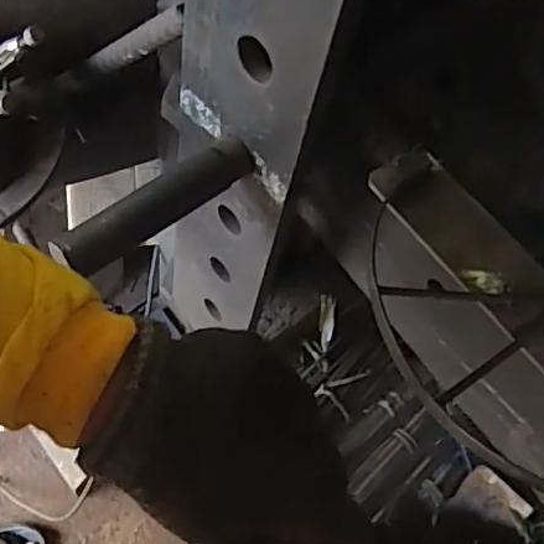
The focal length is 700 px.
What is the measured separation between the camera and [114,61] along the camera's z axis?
1.854ft

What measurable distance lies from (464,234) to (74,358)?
0.882 feet

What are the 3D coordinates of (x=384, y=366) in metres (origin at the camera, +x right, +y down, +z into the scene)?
(0.142, 0.128, 0.968)

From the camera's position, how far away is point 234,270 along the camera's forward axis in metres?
0.65

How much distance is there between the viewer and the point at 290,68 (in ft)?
1.35

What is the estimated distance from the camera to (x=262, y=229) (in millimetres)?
563

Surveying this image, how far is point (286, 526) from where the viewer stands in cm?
31.1

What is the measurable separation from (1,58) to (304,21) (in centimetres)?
23.9

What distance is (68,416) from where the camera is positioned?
29.5cm

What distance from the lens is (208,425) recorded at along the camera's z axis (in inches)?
11.53

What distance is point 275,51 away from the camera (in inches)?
16.37

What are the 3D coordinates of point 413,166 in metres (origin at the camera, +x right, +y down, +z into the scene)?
(0.085, -0.066, 0.465)

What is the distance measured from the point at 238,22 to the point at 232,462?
269mm

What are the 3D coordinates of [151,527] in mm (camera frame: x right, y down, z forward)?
(-228, 470, 1248)

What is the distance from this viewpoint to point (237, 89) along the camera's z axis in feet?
1.55

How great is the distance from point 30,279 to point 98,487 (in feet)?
3.46
